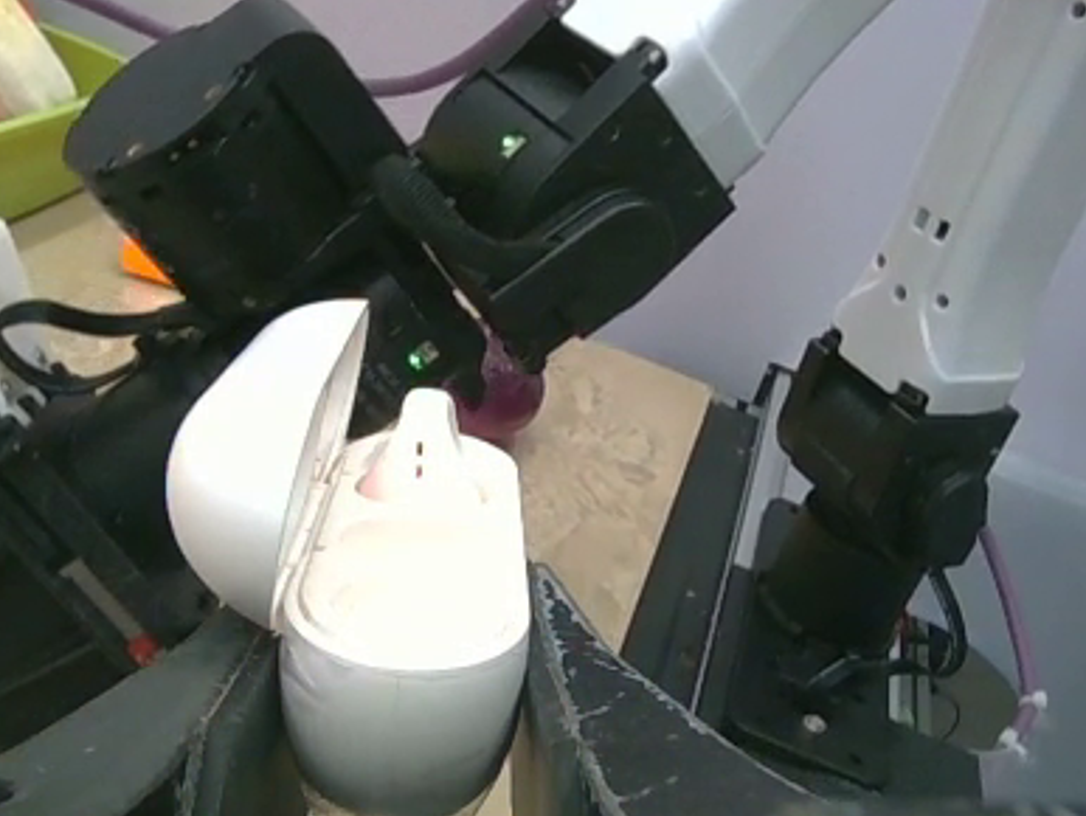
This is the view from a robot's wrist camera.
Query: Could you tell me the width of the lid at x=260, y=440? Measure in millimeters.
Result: 17 mm.
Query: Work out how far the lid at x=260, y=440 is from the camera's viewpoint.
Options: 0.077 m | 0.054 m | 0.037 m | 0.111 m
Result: 0.111 m
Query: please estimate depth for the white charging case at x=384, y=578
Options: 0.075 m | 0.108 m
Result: 0.108 m
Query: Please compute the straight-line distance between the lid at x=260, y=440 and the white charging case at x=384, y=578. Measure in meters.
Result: 0.019 m.
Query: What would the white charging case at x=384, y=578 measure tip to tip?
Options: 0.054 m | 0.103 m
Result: 0.054 m
